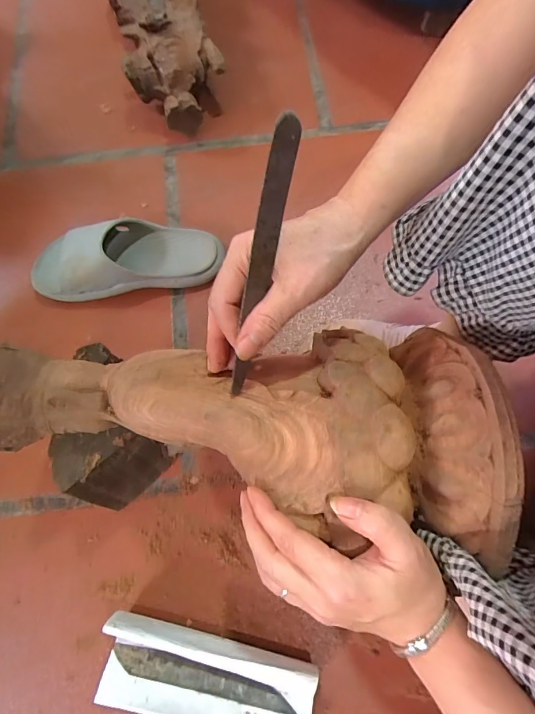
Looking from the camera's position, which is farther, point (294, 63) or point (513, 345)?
point (294, 63)

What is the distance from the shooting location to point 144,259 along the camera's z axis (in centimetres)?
52.5

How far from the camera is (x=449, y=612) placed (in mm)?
244

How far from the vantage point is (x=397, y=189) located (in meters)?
0.253

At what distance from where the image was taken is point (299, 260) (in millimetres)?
243

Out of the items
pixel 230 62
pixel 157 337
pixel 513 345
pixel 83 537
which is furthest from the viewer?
pixel 230 62

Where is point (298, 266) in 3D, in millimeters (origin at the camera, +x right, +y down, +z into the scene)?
(19, -57, 243)

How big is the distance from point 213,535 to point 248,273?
1.071ft

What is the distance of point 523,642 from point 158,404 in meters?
0.231

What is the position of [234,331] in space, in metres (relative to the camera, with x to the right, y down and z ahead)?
(-0.022, -0.017, 0.257)

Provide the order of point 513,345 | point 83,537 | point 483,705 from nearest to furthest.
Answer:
point 483,705 → point 513,345 → point 83,537

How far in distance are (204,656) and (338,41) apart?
0.901 meters

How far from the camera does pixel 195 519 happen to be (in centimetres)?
44.8

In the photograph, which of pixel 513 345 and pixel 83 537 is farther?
pixel 83 537

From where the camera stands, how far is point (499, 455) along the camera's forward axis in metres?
0.249

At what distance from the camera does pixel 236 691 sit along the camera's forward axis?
15.37 inches

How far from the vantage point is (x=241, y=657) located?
37.3cm

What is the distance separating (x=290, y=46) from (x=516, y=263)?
0.659 m

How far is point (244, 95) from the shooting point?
25.40 inches

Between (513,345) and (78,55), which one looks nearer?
(513,345)

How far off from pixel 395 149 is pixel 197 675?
498mm

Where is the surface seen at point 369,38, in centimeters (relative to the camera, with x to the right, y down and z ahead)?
(17.3, -54.0, 66.1)

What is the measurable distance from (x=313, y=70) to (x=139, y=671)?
0.887m
